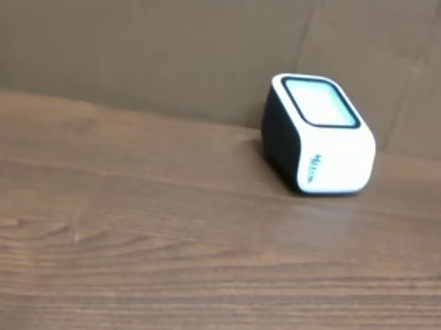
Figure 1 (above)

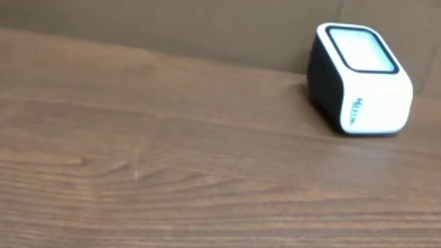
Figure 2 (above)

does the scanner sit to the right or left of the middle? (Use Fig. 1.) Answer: right
